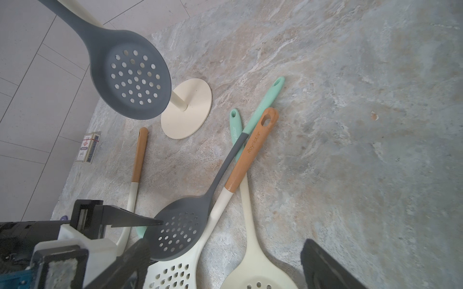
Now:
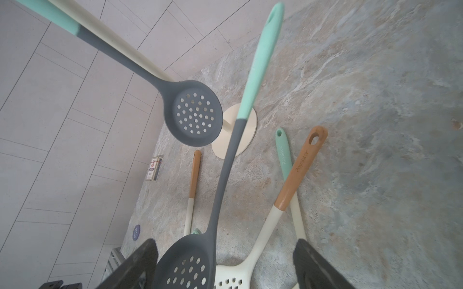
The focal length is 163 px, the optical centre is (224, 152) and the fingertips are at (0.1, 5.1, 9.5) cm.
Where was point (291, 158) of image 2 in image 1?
[243, 140]
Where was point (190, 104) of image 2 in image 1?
[129, 64]
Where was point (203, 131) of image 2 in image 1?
[147, 101]
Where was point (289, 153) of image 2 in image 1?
[242, 135]
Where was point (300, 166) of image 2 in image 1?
[251, 147]
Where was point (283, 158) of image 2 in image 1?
[236, 140]
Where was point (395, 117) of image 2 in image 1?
[332, 106]
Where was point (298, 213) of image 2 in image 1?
[246, 195]
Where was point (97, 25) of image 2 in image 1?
out of view
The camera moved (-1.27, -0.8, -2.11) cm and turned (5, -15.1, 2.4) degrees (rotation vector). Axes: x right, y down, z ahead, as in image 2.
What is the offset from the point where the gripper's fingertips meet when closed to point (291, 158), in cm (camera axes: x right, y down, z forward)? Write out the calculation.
Same point in image 1: (243, 140)
Lens distortion: small
With the camera's turn undone = (243, 140) rotated by (-5, 15.1, -2.4) degrees = (289, 152)
Shift in y = 152 − 158 = -6 px, too small to triangulate
Depth by eye ≈ 28.8 cm
Right of the camera ≈ 11.9 cm
Down from the camera ≈ 0.9 cm
From the fingertips = (right, down, depth) − fingertips = (11.9, 0.9, 28.8) − (0.1, 5.1, 9.5) = (11.8, -4.2, 19.3) cm
Would the fingertips close on that exact spot? no
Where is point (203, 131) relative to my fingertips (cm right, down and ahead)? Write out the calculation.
Same point in image 1: (147, 101)
Lens distortion: small
With the camera's turn undone = (147, 101) rotated by (-5, 15.1, -2.4) degrees = (194, 122)
Shift in x = 194 − 203 = -9 px, too small to triangulate
Depth by eye ≈ 29.3 cm
Right of the camera ≈ -3.7 cm
Down from the camera ≈ -3.6 cm
From the fingertips = (right, down, depth) − fingertips = (-3.7, -3.6, 29.3) − (0.1, 5.1, 9.5) = (-3.8, -8.7, 19.8) cm
Would the fingertips close on that exact spot? no
